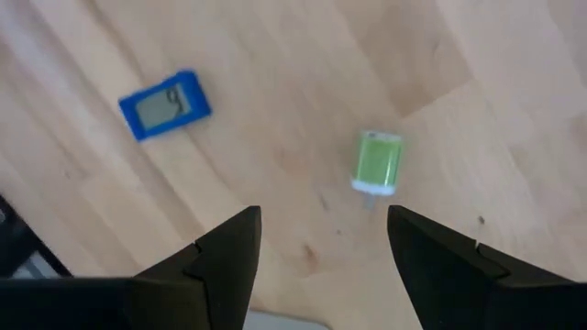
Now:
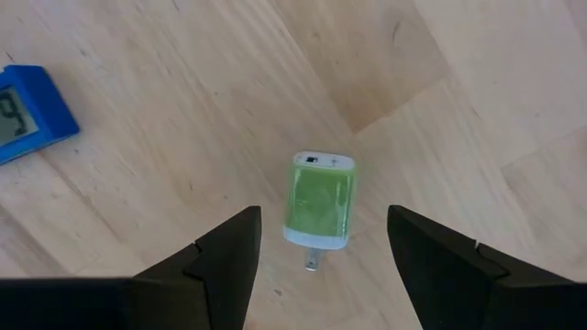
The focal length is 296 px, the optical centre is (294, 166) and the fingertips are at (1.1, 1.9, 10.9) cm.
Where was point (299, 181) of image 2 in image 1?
[364, 147]
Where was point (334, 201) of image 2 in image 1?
[387, 163]
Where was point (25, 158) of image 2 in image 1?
[173, 129]
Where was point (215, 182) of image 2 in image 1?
[301, 150]
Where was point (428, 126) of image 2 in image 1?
[455, 115]
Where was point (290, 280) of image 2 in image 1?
[350, 221]
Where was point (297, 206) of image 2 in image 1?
[362, 165]
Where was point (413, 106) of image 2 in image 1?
[444, 101]
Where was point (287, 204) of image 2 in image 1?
[354, 163]
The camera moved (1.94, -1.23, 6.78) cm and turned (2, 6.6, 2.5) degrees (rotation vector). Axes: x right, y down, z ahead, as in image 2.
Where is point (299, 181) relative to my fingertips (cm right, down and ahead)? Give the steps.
Match in image 1: (364, 147)
Lens distortion: small
Without the rotation = (364, 147) rotated by (-2, -6.6, -2.5) degrees = (328, 155)
Disparity in x = 328 − 299 = 29 px
Pixels from centre = 328 − 294 = 34 px
Depth = (focal length × move right − pixels from centre × move ahead) ÷ disparity = (296 × 1.94 − 34 × 6.78) ÷ 29 = (574.24 − 230.52) ÷ 29 = 343.72 ÷ 29 = 11.9 cm
Right of the camera = (x − centre x) × depth ÷ focal length = (299 − 294) × 11.9 ÷ 296 = 0.2 cm
Down from the camera = (y − centre y) × depth ÷ focal length = (181 − 166) × 11.9 ÷ 296 = 0.6 cm
From the fingertips = (right, down, depth) − fingertips = (0.2, 0.6, 11.9) − (1.1, 1.9, 10.9) = (-0.9, -1.3, 1.0) cm
Between the fingers? maybe
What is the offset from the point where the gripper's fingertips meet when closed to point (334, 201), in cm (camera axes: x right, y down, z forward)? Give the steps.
Match in image 1: (387, 163)
Lens distortion: small
Without the rotation = (387, 163) rotated by (-2, -6.6, -2.5) degrees = (351, 170)
Disparity in y = 170 − 201 = -31 px
Pixels from centre = 170 − 166 = 4 px
Depth = (focal length × move down − pixels from centre × move ahead) ÷ disparity = (296 × (-1.23) − 4 × 6.78) ÷ (-31) = (-364.08 − 27.12) ÷ (-31) = -391.2 ÷ (-31) = 12.6 cm
Right of the camera = (x − centre x) × depth ÷ focal length = (334 − 294) × 12.6 ÷ 296 = 1.7 cm
Down from the camera = (y − centre y) × depth ÷ focal length = (201 − 166) × 12.6 ÷ 296 = 1.5 cm
From the fingertips = (right, down, depth) − fingertips = (1.7, 1.5, 12.6) − (1.1, 1.9, 10.9) = (0.6, -0.4, 1.7) cm
Between the fingers? no
